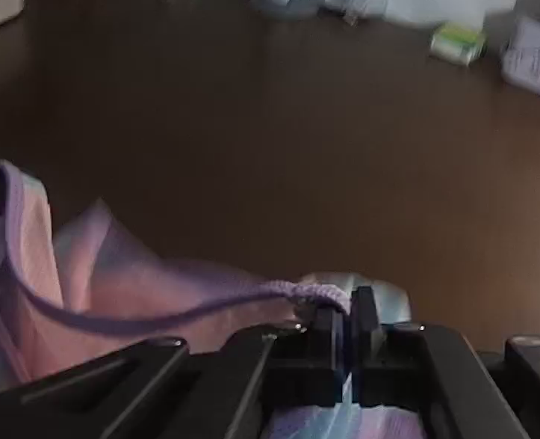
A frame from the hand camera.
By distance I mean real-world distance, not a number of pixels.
the spot at (357, 194) to the spot at (119, 145) dist: 0.177 m
depth gap the spot at (277, 54) vs the spot at (119, 145): 0.159 m
the spot at (357, 194)-to-spot at (300, 129) depth gap: 0.063 m
the spot at (426, 126) depth: 0.457 m
the spot at (281, 350) depth: 0.098 m
true distance the spot at (300, 129) to the spot at (277, 54): 0.159 m
depth of the spot at (210, 184): 0.369 m
